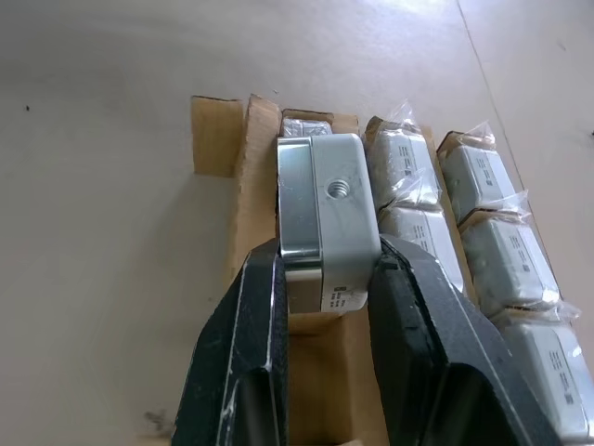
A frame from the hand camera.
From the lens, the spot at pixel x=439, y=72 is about 29.2 cm away.
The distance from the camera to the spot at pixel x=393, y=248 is 8.5 cm.
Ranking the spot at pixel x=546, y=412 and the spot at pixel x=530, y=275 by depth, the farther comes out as the spot at pixel x=530, y=275.
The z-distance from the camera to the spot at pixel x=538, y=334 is 13.8 cm.
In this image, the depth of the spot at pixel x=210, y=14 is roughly 27.3 cm.
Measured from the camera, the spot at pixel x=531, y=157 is 25.7 cm away.
